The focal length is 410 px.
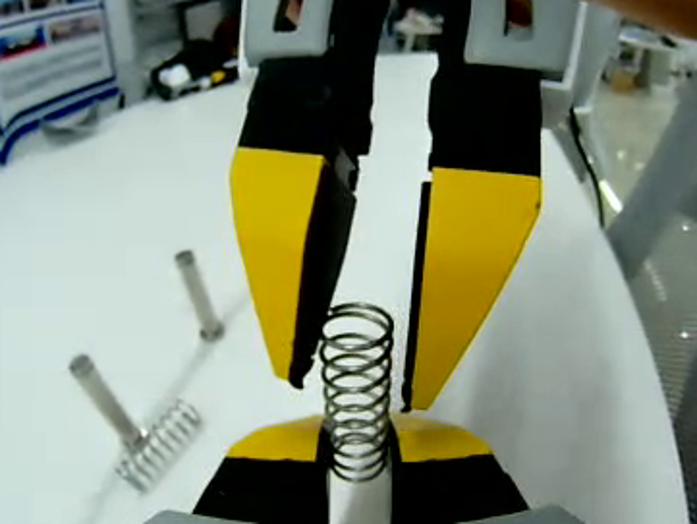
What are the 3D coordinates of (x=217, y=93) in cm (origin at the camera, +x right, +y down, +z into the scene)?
(-36.3, -45.6, 101.7)

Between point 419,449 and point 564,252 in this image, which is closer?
point 419,449

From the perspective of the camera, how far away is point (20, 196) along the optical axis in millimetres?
521

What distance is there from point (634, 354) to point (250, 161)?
0.733ft

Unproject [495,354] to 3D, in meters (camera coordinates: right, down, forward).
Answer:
(0.078, 0.051, 0.207)

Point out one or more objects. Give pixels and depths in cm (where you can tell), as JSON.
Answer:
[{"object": "spring", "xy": [356, 399]}, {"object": "pin", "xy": [197, 294], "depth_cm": 21.7}]

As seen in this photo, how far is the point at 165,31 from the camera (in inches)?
96.33

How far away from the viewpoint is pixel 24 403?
0.608 feet

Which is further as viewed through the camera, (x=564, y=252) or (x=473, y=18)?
(x=564, y=252)

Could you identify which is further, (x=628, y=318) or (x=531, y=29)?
(x=628, y=318)

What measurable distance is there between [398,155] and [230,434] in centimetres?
37.7

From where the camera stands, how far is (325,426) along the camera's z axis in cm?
9.4

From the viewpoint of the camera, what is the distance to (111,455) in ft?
0.54

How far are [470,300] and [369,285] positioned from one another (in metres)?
0.20

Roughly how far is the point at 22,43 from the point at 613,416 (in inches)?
100.00

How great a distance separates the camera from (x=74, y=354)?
0.22 m

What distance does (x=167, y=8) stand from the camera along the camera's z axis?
7.886 ft

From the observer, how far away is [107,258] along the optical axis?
32.6cm
